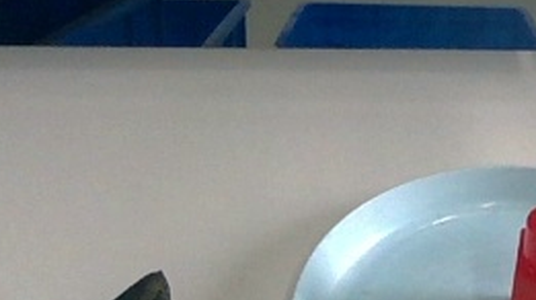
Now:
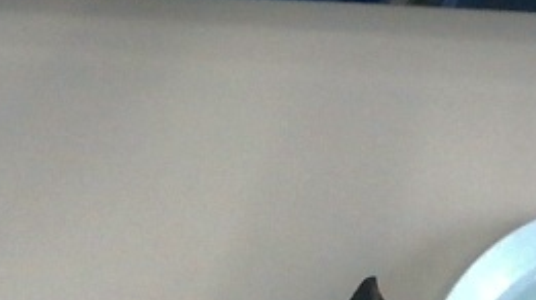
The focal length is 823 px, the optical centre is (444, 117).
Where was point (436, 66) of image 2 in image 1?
[288, 93]
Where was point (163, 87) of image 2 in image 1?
[15, 124]
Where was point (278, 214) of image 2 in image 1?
[143, 219]
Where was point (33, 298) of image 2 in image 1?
out of view
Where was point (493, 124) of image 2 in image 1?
[346, 134]
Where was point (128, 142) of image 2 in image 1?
out of view
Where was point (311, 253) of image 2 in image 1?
[178, 247]
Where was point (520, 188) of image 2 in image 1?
[375, 180]
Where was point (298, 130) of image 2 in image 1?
[158, 150]
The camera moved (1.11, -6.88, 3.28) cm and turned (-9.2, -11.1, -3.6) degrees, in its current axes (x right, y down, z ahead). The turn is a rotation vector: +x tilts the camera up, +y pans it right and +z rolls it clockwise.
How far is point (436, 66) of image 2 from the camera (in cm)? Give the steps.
Same point in image 1: (288, 93)
Lens distortion: small
Corrected for the turn = (288, 93) rotated by (9.2, 11.1, 3.6) degrees = (454, -45)
Parallax in y = -45 − 66 = -111 px
Pixels from centre = -45 − 117 = -162 px
Depth = (focal length × move down − pixels from centre × move ahead) ÷ parallax = (823 × (-6.88) − (-162) × 3.28) ÷ (-111) = (-5662.24 − (-531.36)) ÷ (-111) = -5130.88 ÷ (-111) = 46.2 cm
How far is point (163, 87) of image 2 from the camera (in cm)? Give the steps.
Same point in image 1: (15, 124)
Lens distortion: small
Corrected for the turn = (15, 124) rotated by (9.2, 11.1, 3.6) degrees = (202, -26)
Parallax in y = -26 − 87 = -113 px
Pixels from centre = -26 − 117 = -143 px
Depth = (focal length × move down − pixels from centre × move ahead) ÷ parallax = (823 × (-6.88) − (-143) × 3.28) ÷ (-113) = (-5662.24 − (-469.04)) ÷ (-113) = -5193.2 ÷ (-113) = 46.0 cm
